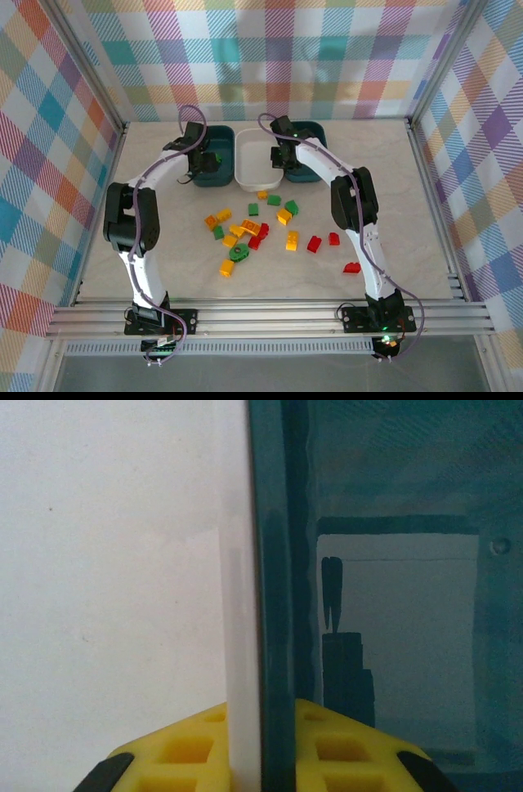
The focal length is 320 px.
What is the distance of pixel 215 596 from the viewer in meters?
0.129

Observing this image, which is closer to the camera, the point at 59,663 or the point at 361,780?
the point at 361,780

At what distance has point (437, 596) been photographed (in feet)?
0.364

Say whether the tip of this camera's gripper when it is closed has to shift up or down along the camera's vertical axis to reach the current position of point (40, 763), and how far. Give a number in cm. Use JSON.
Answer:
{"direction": "down", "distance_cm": 4.1}

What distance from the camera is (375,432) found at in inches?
4.37

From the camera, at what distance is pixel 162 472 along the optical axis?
0.131 m

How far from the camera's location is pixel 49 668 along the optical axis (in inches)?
5.61

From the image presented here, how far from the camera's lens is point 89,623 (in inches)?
5.46

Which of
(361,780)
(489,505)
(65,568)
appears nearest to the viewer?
(361,780)

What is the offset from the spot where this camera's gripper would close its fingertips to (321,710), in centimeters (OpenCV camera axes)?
(1.5, -0.6, -1.2)

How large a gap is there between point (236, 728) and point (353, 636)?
0.214 ft

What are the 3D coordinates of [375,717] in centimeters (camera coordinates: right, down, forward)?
(4.2, 4.3, 11.3)

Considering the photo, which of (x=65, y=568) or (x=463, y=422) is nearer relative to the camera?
(x=463, y=422)

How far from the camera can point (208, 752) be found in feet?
0.227

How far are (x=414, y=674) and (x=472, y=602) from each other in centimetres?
3.1

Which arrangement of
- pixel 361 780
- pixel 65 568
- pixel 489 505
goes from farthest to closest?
1. pixel 65 568
2. pixel 489 505
3. pixel 361 780

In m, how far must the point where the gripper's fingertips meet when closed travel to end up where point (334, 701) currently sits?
0.033

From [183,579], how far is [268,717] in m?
0.083

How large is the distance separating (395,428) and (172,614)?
108mm

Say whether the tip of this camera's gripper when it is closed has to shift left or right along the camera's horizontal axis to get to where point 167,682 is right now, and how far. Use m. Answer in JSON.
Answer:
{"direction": "left", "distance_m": 0.039}

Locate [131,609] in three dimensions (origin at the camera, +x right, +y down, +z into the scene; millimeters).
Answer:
(-53, 5, 135)

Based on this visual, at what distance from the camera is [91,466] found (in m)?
0.135

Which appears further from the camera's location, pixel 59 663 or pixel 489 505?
pixel 59 663

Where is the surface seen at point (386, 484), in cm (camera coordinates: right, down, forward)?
(4.5, -3.9, 11.1)

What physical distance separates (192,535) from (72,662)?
0.256 feet

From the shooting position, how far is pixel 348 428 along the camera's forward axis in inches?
4.38
